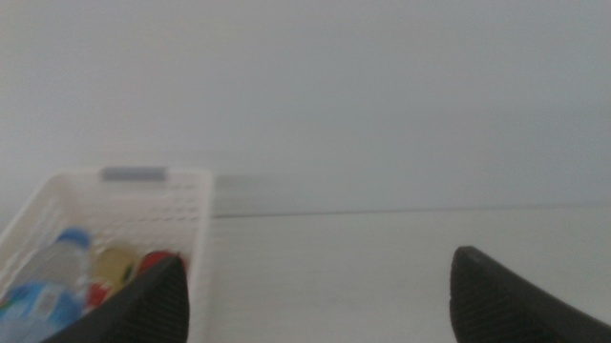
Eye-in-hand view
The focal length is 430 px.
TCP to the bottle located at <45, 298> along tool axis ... 212 millimetres
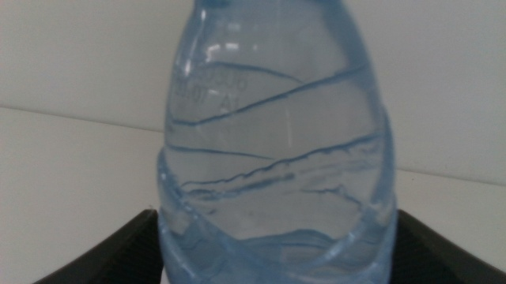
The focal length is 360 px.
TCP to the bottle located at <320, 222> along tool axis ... 103 millimetres
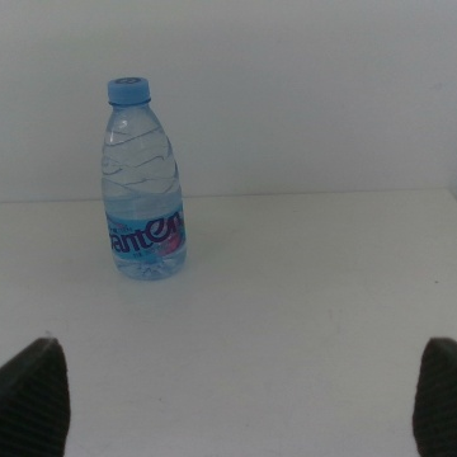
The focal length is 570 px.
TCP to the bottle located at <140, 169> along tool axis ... 341 millimetres
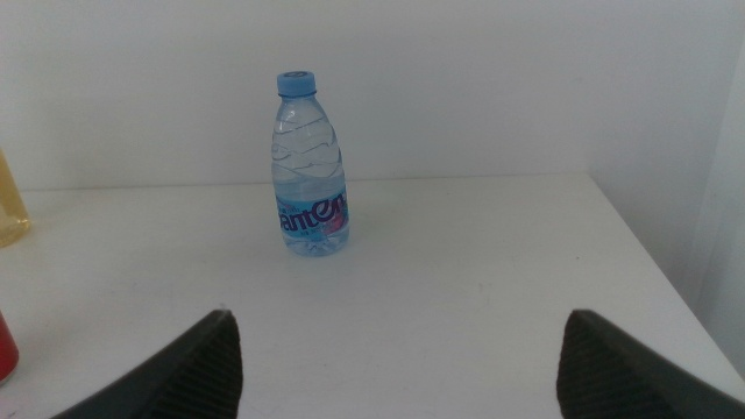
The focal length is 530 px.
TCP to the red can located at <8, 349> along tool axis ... 206 millimetres
